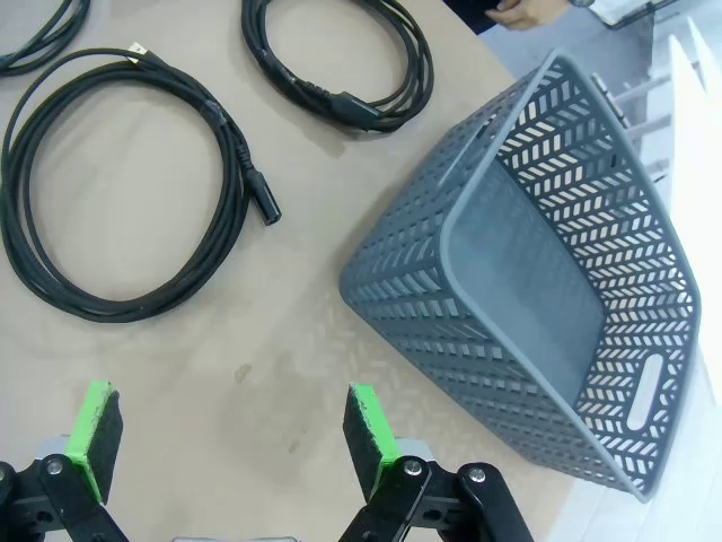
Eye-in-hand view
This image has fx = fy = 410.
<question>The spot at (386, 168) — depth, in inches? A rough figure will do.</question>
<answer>12</answer>
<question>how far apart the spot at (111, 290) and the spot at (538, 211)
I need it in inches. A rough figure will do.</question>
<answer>15</answer>
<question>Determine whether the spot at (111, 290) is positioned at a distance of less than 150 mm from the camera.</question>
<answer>no</answer>
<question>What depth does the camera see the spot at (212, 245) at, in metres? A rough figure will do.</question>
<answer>0.23</answer>
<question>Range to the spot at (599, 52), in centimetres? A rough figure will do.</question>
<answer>235</answer>
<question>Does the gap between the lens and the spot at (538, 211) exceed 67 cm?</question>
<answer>no</answer>
